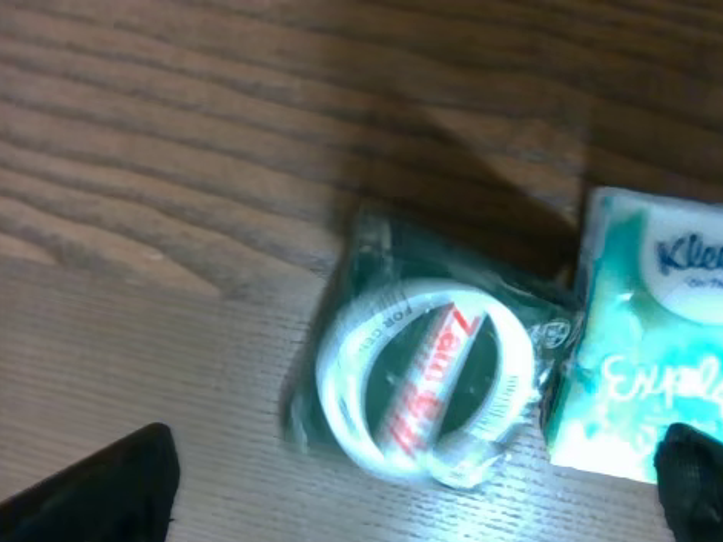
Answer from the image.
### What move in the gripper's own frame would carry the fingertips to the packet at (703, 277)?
Estimate: 69 mm to the right, 21 mm up and 33 mm forward.

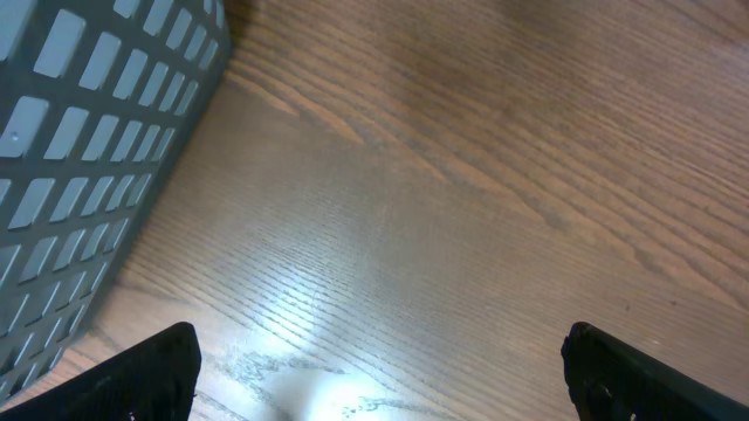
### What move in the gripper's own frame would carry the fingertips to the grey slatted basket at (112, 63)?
Estimate: 123 mm to the left, 57 mm up and 118 mm forward.

